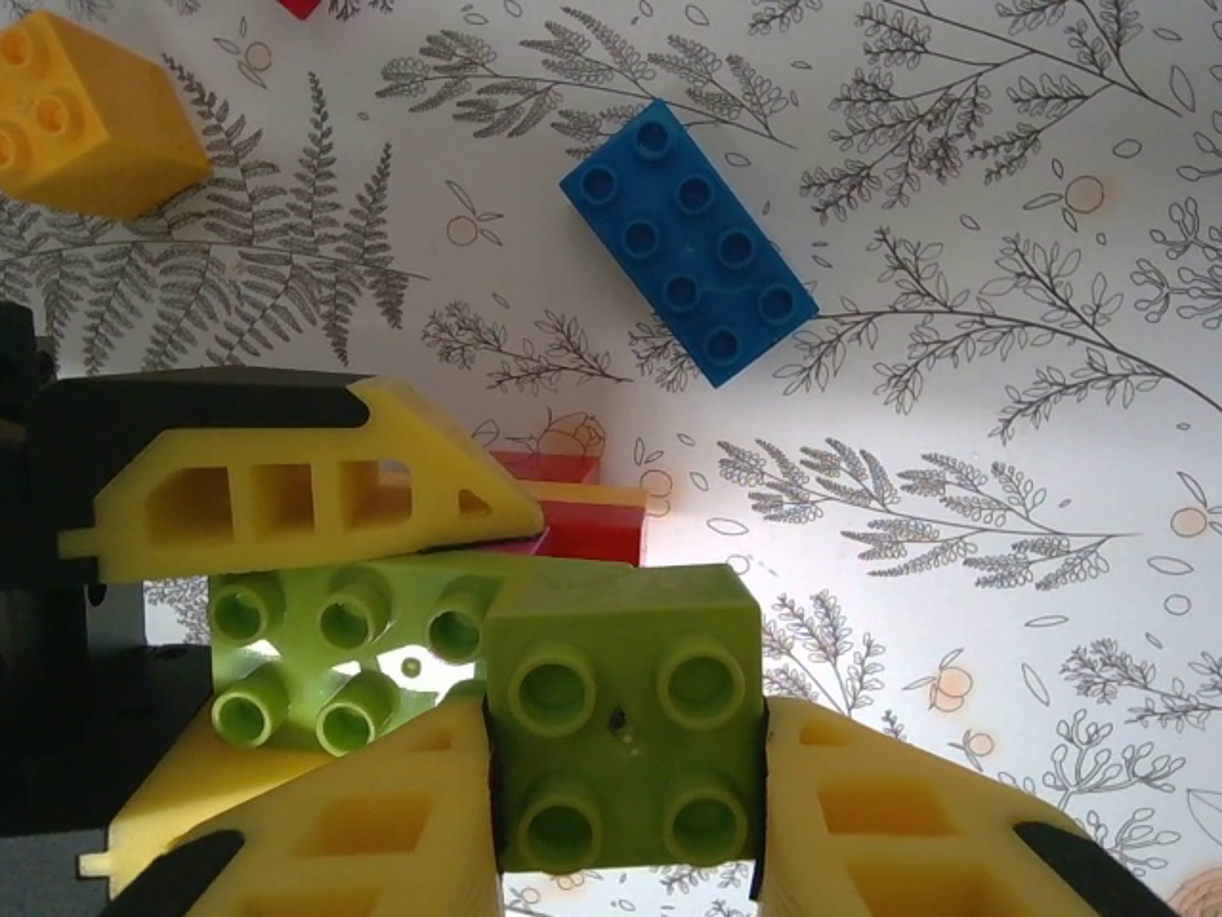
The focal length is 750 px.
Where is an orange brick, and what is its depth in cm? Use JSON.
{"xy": [88, 107], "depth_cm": 17.1}
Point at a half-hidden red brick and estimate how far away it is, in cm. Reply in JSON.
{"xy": [573, 514], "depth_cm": 13.9}
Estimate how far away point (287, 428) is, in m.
0.101
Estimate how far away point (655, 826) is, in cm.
8.5
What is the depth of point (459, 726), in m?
0.083
